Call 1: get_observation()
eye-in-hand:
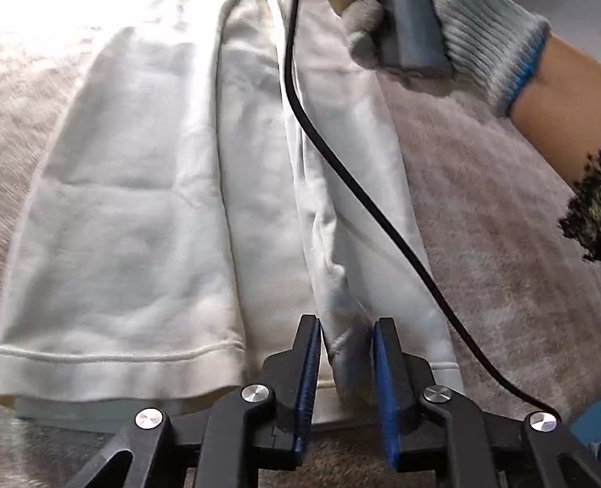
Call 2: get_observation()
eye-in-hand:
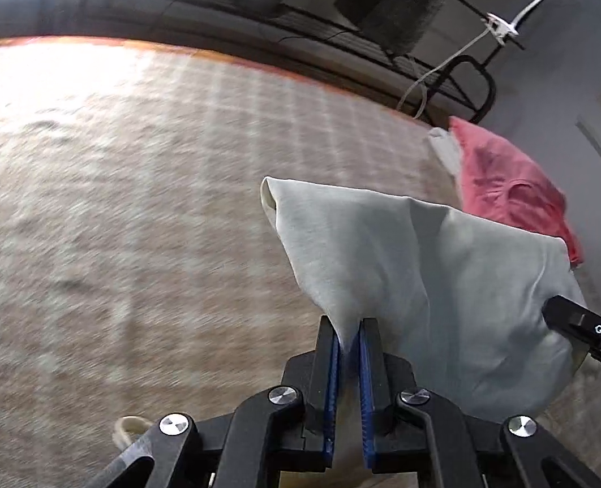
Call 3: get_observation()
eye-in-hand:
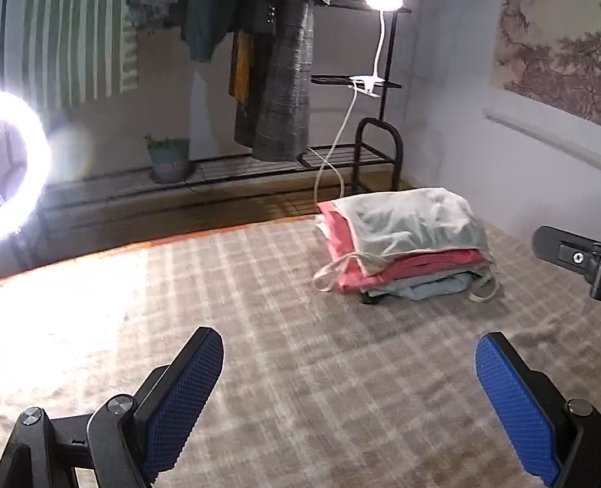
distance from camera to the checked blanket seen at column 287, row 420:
13.0in
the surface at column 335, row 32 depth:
54.7in
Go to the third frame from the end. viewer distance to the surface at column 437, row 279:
7.0in
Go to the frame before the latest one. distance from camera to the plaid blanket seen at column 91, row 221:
8.8in
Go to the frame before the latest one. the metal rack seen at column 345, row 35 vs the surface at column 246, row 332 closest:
the surface at column 246, row 332
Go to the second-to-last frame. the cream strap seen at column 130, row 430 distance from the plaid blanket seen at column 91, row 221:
5.8in
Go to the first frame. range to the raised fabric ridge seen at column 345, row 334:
5.0in
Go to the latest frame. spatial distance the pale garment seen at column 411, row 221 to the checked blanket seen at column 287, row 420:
14.1in
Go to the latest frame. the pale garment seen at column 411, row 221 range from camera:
21.0in
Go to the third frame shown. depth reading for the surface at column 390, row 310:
18.9in
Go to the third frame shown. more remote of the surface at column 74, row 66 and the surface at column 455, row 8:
the surface at column 455, row 8
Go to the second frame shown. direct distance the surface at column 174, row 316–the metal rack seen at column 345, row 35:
44.1in
